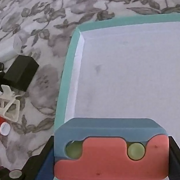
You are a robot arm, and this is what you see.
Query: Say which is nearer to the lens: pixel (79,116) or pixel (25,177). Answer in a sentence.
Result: From the camera's viewpoint, the closer of pixel (79,116) and pixel (25,177) is pixel (25,177).
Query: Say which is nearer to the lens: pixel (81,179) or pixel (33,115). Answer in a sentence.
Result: From the camera's viewpoint, the closer of pixel (81,179) and pixel (33,115) is pixel (81,179).
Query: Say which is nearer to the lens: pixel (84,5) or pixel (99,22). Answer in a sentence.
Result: From the camera's viewpoint, the closer of pixel (84,5) and pixel (99,22) is pixel (99,22).
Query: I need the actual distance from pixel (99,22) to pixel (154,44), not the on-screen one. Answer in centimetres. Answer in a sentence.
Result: Between pixel (99,22) and pixel (154,44), the distance is 8.6 cm.
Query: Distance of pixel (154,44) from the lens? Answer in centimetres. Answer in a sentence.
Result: Pixel (154,44) sits 23.1 cm from the camera.
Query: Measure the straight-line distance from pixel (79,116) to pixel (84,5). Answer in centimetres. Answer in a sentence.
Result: In the real scene, pixel (79,116) and pixel (84,5) are separated by 22.7 cm, point to point.
